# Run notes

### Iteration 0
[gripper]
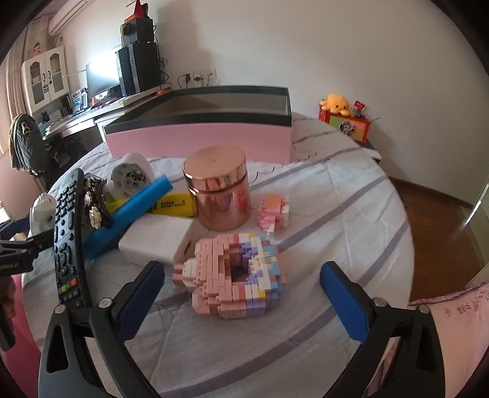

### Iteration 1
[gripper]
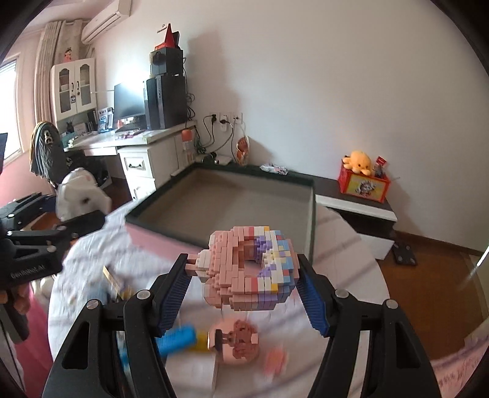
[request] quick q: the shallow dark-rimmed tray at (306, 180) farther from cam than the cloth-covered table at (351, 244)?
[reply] yes
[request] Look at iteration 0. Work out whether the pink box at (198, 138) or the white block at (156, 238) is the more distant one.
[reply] pink box
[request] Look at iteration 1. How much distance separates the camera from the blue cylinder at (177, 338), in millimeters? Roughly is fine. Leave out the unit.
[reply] 142
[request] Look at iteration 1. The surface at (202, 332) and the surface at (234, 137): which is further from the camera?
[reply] surface at (234, 137)
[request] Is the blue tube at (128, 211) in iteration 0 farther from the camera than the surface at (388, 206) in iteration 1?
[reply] no
